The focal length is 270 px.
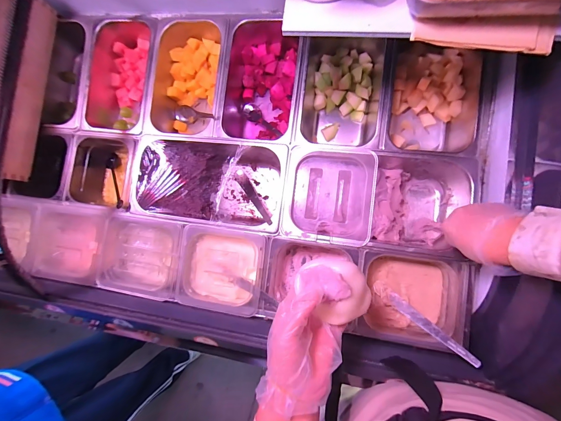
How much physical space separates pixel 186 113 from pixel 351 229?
0.472 m

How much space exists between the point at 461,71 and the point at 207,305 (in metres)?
0.654

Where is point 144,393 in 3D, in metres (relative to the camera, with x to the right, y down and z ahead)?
(-0.505, 0.680, 1.000)

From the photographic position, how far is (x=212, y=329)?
1.651 feet

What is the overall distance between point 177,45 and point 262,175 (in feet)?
1.149

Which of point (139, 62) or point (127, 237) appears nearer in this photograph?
point (127, 237)

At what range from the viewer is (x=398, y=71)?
0.520m

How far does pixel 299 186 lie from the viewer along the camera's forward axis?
1.679ft

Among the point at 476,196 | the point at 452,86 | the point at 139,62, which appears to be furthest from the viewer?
the point at 139,62

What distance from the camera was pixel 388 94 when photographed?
1.606 feet

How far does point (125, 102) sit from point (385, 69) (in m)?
0.608

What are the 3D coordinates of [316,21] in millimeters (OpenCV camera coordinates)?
(48, -250, 357)

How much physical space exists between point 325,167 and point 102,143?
0.527 meters

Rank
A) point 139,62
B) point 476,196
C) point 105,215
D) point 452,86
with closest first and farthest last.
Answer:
1. point 476,196
2. point 452,86
3. point 105,215
4. point 139,62

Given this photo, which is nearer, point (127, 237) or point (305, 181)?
point (305, 181)

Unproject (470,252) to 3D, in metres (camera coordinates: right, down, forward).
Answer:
(0.249, 0.055, 0.353)

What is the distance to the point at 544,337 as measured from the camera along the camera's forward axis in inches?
13.63

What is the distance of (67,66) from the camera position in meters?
0.755

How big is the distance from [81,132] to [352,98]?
621 millimetres

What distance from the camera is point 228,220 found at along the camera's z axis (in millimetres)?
549

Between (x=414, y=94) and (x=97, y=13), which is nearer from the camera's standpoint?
(x=414, y=94)

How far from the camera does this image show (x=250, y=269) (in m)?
0.554

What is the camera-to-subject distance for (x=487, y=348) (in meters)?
0.434
